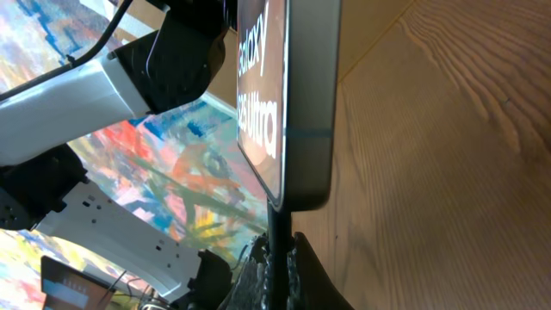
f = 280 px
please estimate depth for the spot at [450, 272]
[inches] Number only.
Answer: 10.1
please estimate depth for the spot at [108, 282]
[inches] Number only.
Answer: 58.7
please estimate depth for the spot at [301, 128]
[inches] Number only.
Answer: 1.7
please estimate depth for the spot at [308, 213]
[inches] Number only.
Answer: 21.8
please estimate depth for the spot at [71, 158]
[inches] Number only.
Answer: 12.8
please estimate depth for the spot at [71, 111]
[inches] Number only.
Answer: 9.0
